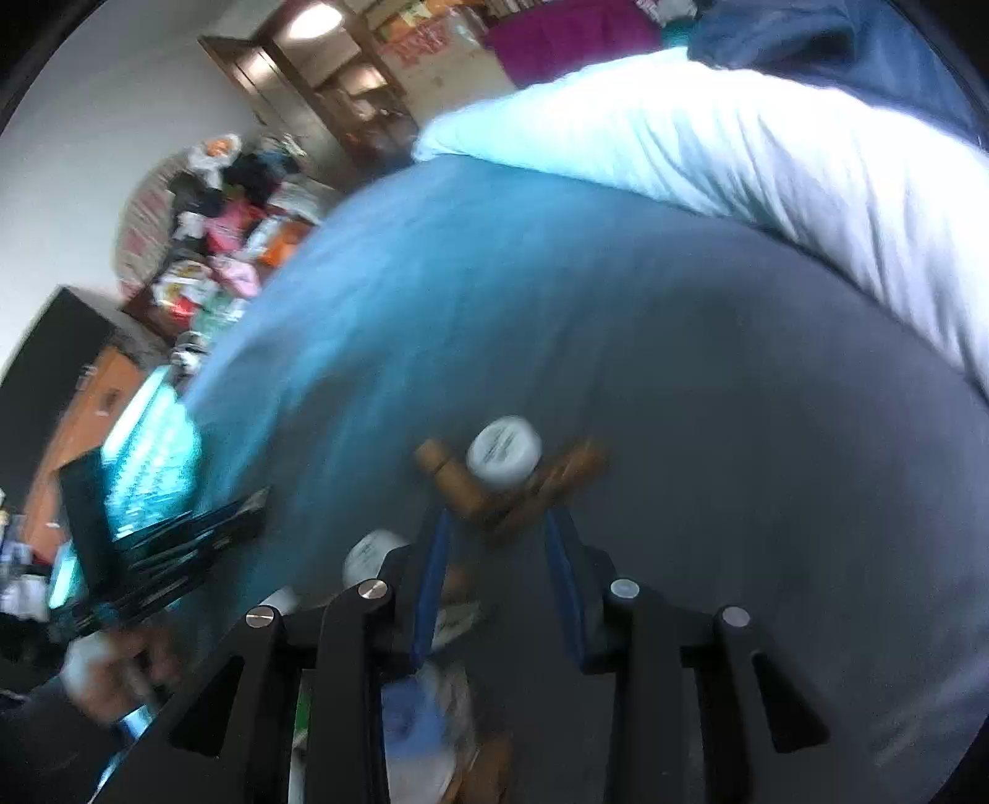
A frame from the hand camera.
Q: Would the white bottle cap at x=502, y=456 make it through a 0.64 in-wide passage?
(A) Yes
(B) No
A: B
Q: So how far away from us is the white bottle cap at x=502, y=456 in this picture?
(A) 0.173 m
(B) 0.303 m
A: A
